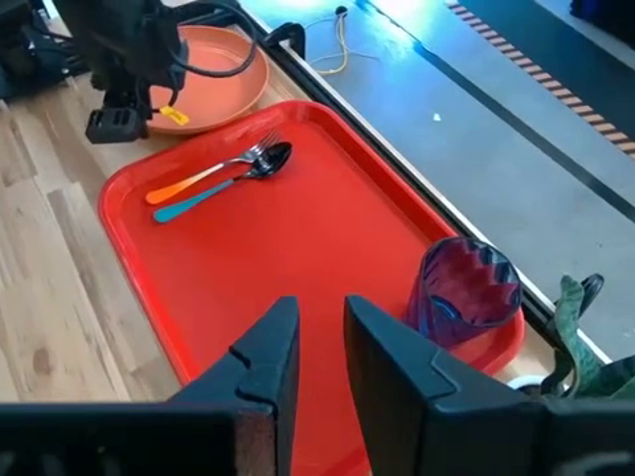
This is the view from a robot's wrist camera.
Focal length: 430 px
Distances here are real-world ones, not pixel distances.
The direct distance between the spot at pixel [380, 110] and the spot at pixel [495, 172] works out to 1.9 feet.
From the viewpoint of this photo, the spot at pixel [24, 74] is 2.0 feet away.
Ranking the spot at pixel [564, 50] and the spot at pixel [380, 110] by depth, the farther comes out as the spot at pixel [564, 50].
